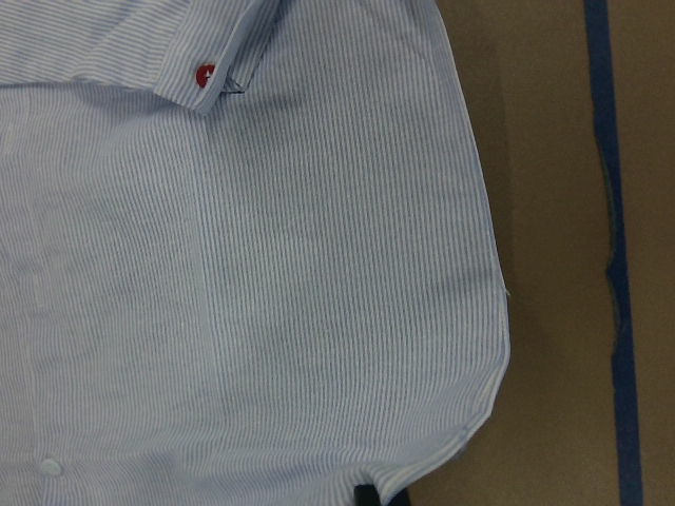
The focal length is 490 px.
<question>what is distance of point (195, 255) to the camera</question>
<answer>Approx. 0.266 m.</answer>
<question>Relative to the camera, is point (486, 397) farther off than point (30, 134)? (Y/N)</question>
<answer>N.</answer>
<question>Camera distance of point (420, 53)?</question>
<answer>Approx. 0.239 m.</answer>
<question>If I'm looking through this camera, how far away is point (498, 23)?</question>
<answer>Approx. 0.234 m.</answer>
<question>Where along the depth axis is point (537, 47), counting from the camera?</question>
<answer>Approx. 0.231 m.</answer>
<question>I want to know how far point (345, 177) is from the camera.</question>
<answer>Approx. 0.250 m.</answer>
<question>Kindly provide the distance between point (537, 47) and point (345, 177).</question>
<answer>Approx. 0.110 m.</answer>
